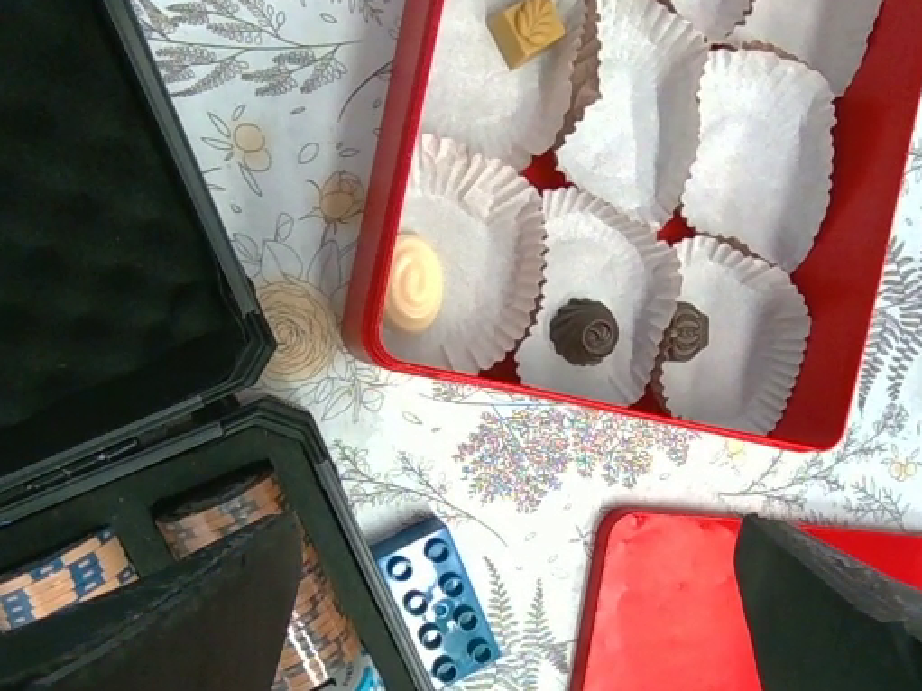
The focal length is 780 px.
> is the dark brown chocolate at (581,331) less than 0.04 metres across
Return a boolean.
True
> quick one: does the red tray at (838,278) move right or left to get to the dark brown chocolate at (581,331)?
Left
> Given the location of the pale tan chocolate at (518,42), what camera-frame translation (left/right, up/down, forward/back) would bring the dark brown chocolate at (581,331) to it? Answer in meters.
Left by 0.026 metres, up by 0.109 metres, back by 0.021 metres
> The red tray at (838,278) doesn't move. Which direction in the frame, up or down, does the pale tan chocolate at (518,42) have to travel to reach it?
Down
